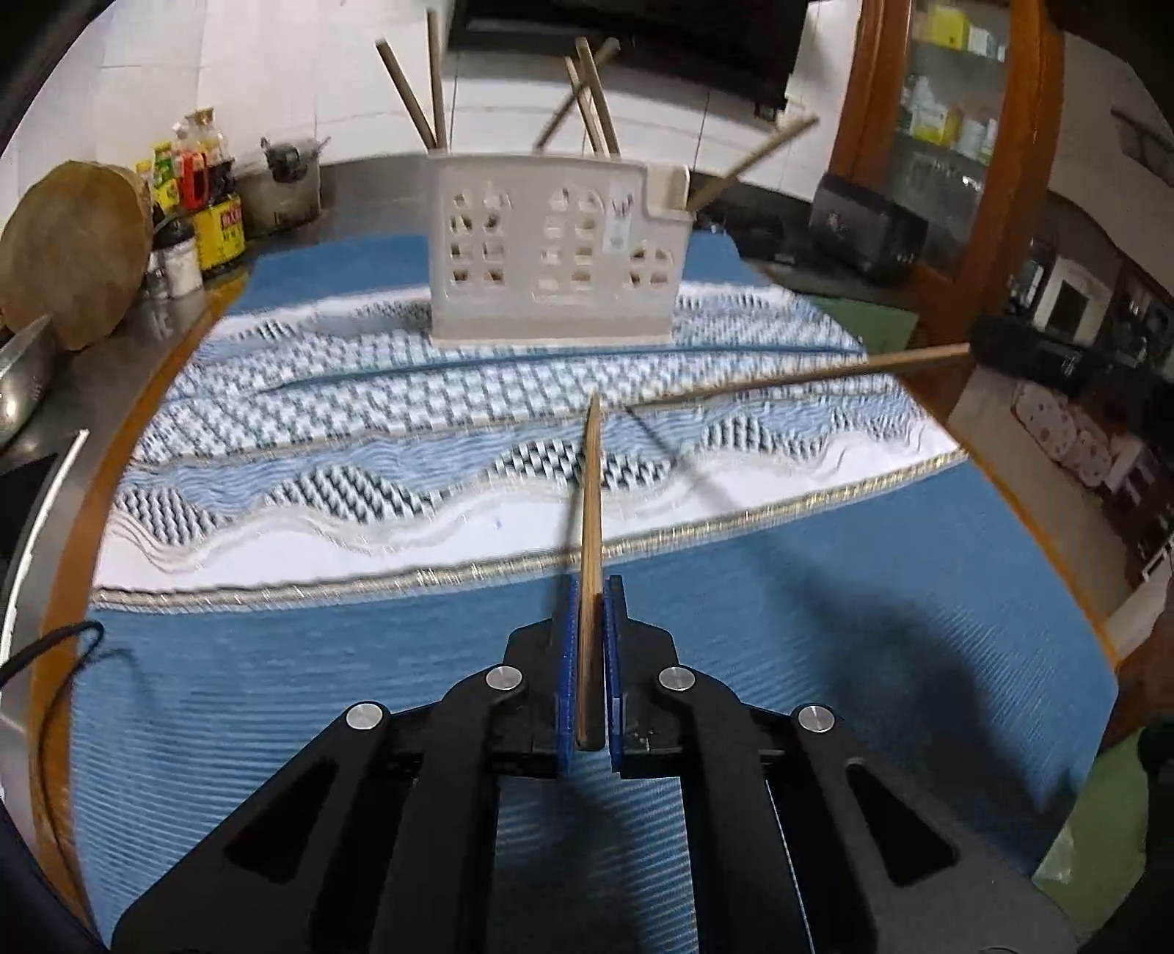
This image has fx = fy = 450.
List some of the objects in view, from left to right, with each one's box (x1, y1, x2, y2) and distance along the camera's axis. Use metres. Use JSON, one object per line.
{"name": "blue patterned tablecloth", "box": [71, 235, 1115, 952], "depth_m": 0.202}
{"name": "white plastic basket", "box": [429, 154, 693, 342], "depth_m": 0.278}
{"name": "black toaster", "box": [809, 173, 928, 283], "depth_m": 0.873}

